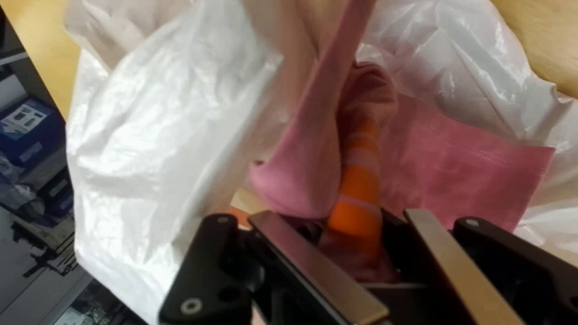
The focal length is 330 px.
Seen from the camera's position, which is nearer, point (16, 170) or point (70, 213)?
point (16, 170)

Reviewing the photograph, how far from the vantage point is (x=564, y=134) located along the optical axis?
22.7 cm

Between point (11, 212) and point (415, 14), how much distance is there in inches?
173.57

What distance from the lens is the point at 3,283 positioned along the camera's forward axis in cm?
392.0

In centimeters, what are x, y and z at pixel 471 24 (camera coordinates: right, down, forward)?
(11.2, -8.7, 20.7)

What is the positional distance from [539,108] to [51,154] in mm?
3834

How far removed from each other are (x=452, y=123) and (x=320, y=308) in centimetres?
20.7

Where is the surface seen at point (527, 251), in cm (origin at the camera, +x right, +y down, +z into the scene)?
(7.6, 2.8, 10.7)

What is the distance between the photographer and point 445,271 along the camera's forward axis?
0.090m

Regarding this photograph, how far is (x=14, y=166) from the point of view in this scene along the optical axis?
2.878m

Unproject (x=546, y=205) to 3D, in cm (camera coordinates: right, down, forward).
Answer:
(19.5, 3.1, 25.4)

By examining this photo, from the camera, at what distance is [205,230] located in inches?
4.56

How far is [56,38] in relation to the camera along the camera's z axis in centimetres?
44.7

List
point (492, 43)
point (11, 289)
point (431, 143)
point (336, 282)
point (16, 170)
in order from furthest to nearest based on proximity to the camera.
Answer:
point (11, 289) > point (16, 170) > point (431, 143) > point (492, 43) > point (336, 282)

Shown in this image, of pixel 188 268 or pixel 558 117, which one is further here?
pixel 558 117

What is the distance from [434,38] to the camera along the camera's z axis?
0.223 meters

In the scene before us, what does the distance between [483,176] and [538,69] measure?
0.078m

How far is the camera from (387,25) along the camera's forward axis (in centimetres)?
23.0

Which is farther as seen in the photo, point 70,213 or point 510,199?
point 70,213

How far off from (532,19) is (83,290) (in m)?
5.603

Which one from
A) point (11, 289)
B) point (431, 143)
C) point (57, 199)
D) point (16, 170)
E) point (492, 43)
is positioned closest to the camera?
point (492, 43)

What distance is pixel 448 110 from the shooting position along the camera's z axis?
25.0 centimetres

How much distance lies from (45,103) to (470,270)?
13.090 feet
